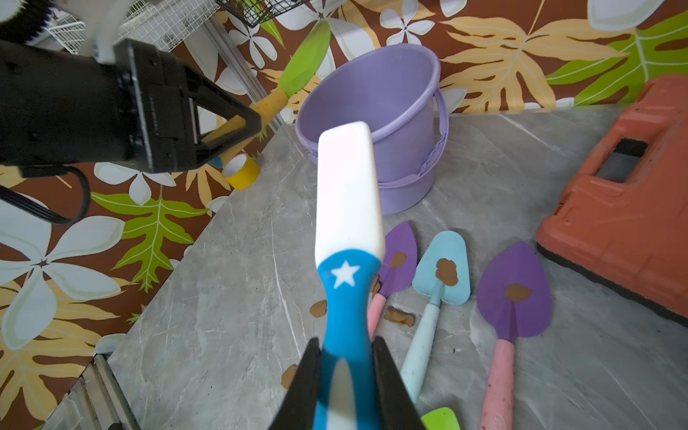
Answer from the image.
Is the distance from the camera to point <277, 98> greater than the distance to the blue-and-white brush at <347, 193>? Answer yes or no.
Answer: Yes
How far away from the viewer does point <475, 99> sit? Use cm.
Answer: I'd estimate 48.6 cm.
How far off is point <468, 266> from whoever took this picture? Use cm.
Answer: 32.7 cm.
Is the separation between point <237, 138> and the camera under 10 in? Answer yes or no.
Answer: Yes
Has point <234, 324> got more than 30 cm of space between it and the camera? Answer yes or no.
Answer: Yes
